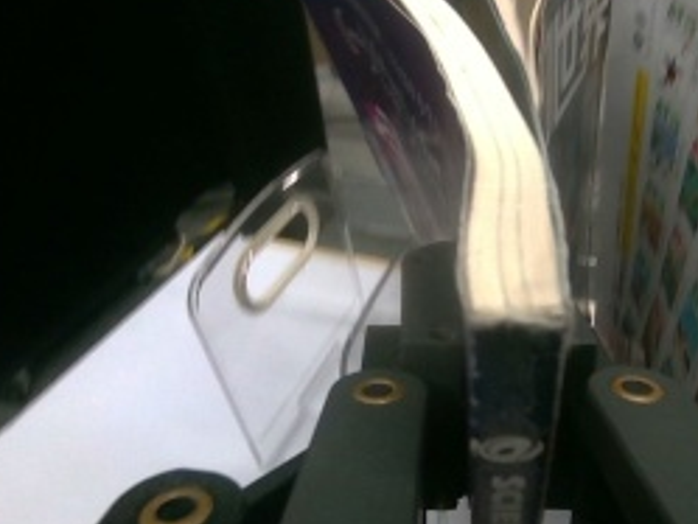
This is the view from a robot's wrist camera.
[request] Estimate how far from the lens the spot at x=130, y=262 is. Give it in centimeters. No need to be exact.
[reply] 150 centimeters.
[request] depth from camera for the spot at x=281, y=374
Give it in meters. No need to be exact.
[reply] 0.38 meters.
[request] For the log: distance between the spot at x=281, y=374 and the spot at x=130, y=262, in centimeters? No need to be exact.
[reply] 122 centimeters.
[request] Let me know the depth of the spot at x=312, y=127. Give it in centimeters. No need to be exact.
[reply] 148 centimeters.
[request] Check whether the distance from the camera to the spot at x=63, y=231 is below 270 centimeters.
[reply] Yes.
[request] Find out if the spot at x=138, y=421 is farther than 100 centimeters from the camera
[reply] No.
